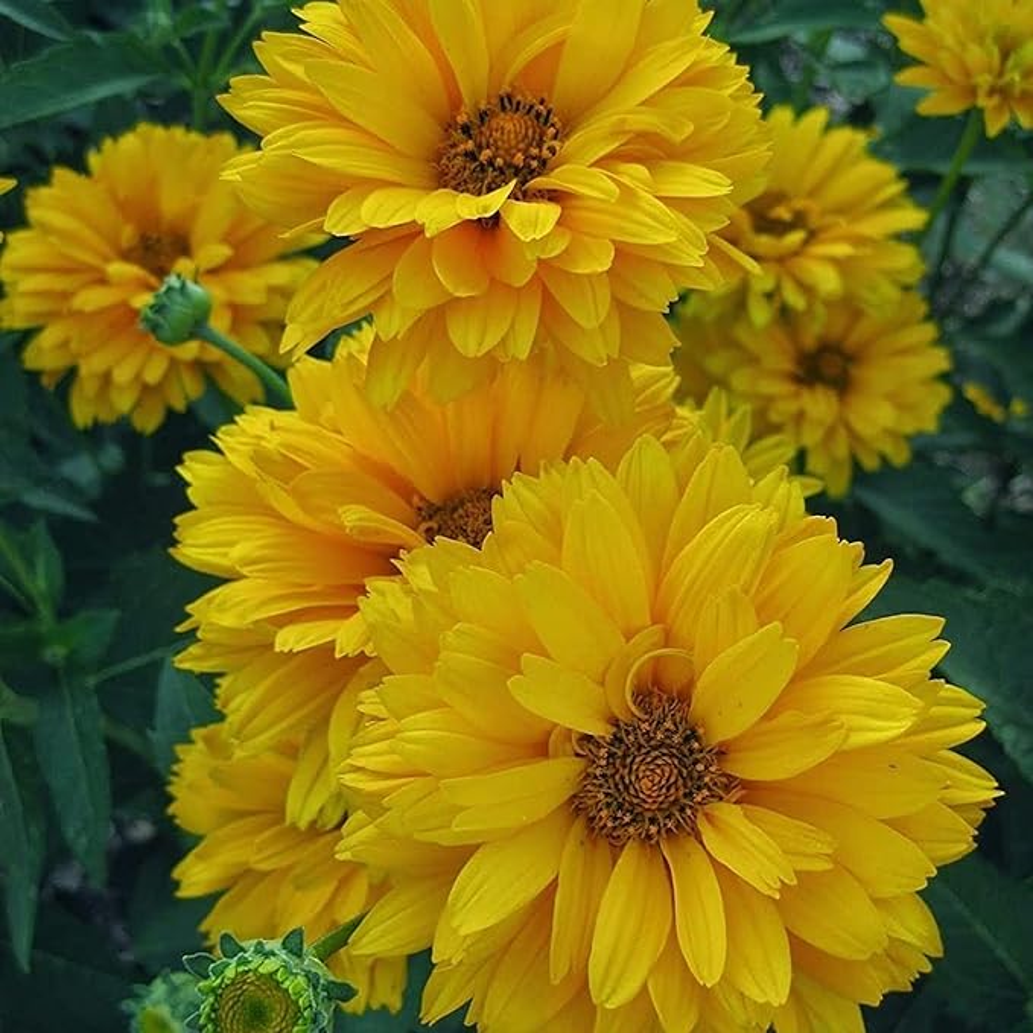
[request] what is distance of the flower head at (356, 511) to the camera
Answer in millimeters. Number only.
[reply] 292
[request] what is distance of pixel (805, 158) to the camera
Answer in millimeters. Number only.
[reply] 403
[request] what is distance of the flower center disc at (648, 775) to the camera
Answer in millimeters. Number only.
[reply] 276
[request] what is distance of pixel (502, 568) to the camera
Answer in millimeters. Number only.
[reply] 270
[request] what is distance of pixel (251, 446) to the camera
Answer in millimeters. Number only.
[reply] 304
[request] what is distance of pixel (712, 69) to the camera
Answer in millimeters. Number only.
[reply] 290
